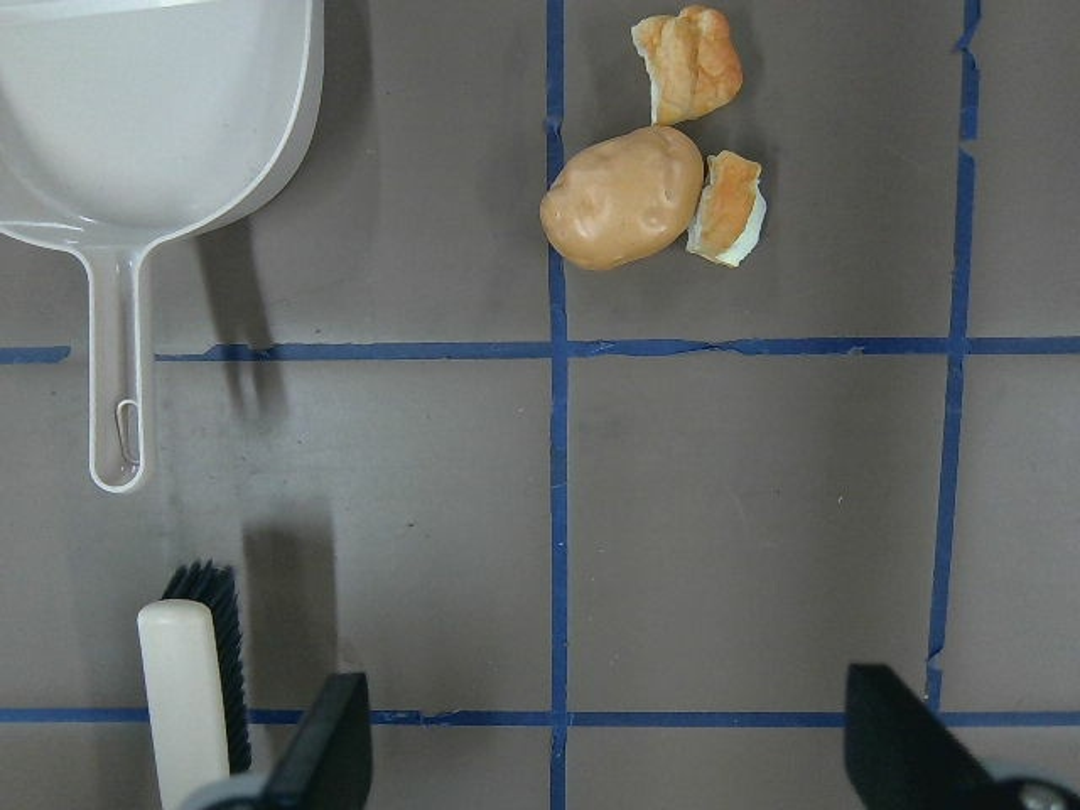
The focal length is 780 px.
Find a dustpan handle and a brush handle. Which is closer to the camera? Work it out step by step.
Dustpan handle: pixel (122, 353), depth ≈ 40.6 cm
Brush handle: pixel (178, 645), depth ≈ 44.8 cm
Depths: 40.6 < 44.8
Closer: dustpan handle
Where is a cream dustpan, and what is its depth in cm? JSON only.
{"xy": [159, 117], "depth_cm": 46.3}
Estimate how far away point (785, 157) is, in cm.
45.7
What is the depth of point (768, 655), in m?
0.50
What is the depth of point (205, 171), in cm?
46.5
